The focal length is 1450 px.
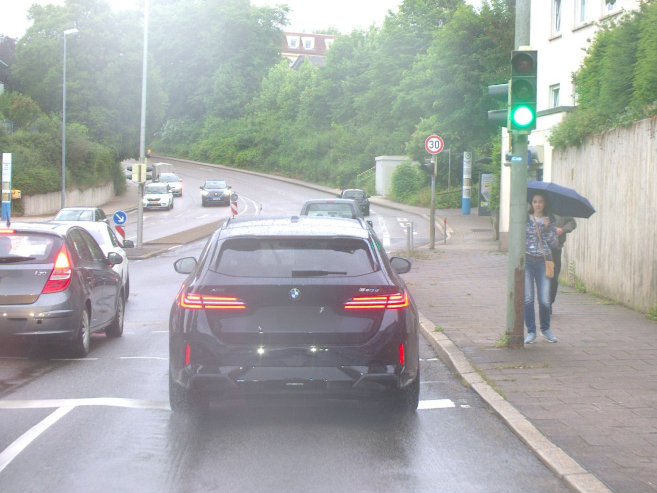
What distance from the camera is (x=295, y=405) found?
977cm

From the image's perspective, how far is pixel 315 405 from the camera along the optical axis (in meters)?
9.73

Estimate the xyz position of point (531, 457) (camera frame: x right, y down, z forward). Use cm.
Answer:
(129, 133, 924)

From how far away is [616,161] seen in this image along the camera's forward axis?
2369cm

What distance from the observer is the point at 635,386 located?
12.5 metres

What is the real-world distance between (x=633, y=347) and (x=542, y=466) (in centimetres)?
692

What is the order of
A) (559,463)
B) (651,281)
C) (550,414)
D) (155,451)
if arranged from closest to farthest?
(559,463) → (155,451) → (550,414) → (651,281)

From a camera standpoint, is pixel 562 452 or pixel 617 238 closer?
pixel 562 452

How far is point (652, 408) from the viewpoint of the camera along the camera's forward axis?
11.1 m

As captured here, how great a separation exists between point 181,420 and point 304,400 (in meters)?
0.85

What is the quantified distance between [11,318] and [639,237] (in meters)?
10.3

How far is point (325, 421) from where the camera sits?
979 cm

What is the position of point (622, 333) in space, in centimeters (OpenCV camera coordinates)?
(354, 104, 1743)

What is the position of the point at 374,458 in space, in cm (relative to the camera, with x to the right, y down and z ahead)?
(31, 139, 960)

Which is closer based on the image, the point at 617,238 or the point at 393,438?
the point at 393,438

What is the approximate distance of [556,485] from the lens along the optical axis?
835cm

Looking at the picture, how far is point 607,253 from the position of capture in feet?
79.8

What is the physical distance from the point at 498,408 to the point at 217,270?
9.58ft

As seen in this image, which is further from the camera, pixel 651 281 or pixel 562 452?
pixel 651 281

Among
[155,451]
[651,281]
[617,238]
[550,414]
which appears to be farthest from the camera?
[617,238]

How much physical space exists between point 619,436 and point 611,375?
3379 millimetres

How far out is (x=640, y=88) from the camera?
23778mm

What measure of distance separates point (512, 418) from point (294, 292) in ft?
6.75
